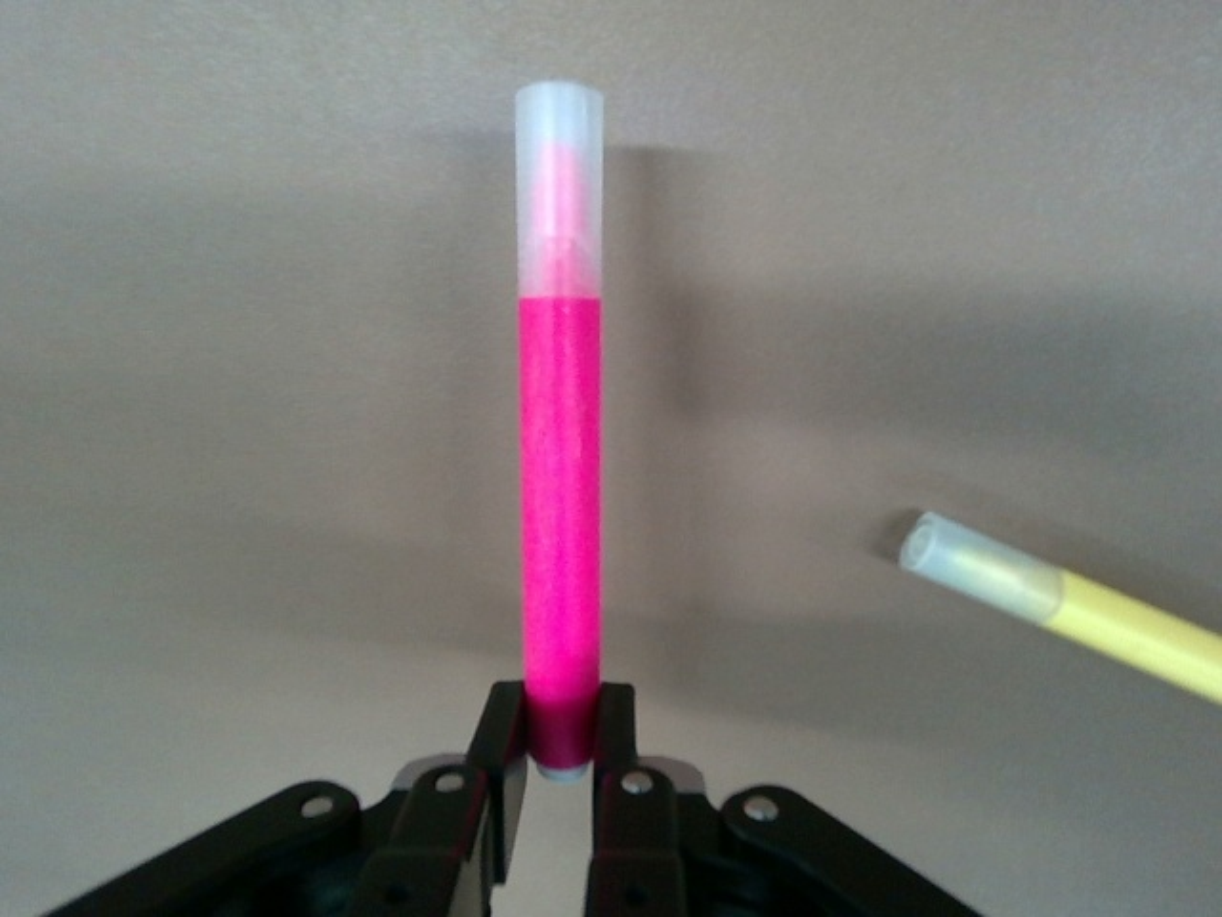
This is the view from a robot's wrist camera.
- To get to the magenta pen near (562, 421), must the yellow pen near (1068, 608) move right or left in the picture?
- Left.
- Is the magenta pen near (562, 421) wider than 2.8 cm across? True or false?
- False.
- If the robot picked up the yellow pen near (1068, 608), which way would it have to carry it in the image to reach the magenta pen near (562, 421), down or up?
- Up.
